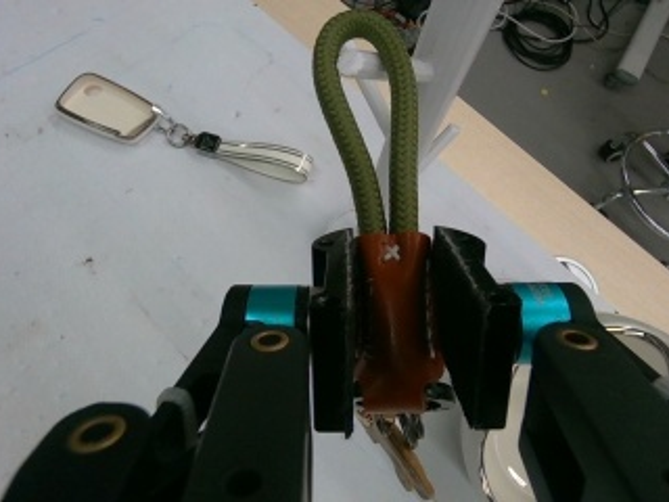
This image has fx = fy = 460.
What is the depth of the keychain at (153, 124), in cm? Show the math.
True span: about 18.9 cm
Opposite edges: (65, 92), (304, 181)
Span in pixels = sqrt((304 - 65)^2 + (181 - 92)^2) = 255 px
Distance from the camera = focal length * true span / span in pixels = 460 * 18.9 / 255 = 34.1 cm
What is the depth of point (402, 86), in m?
0.11
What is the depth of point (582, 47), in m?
1.35
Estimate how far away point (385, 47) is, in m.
0.11
